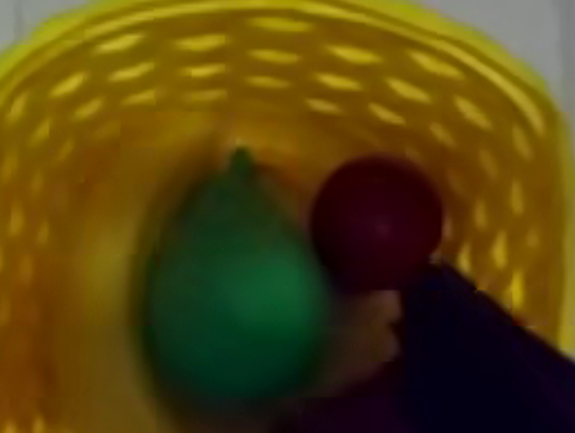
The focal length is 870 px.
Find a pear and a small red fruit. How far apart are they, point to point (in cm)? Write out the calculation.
Pear: pixel (223, 335), depth ≈ 26.9 cm
Small red fruit: pixel (375, 219), depth ≈ 28.8 cm
Offset across the image ≈ 6.2 cm
Depth offset = 28.8 - 26.9 = 1.9 cm
Total distance = √(offset across the image² + depth offset²) = √(6.2² + 1.9²) = 6.5 cm
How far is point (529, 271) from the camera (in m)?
0.254
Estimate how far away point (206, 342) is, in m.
0.271
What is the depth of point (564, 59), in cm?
35.5
